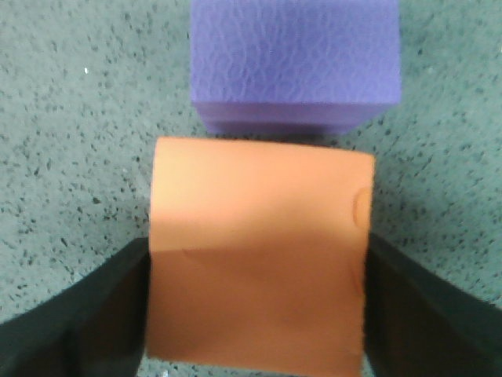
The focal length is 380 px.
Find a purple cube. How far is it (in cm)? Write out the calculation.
Location: (281, 66)
Edges: (191, 66), (399, 66)
Apparent size = 399 - 191 = 208 px
True size: about 5.9 cm
Distance = focal length * true size / apparent size = 380 * 5.9 / 208 = 10.8 cm
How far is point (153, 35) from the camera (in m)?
0.169
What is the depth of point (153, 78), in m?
0.168
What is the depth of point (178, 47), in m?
0.169
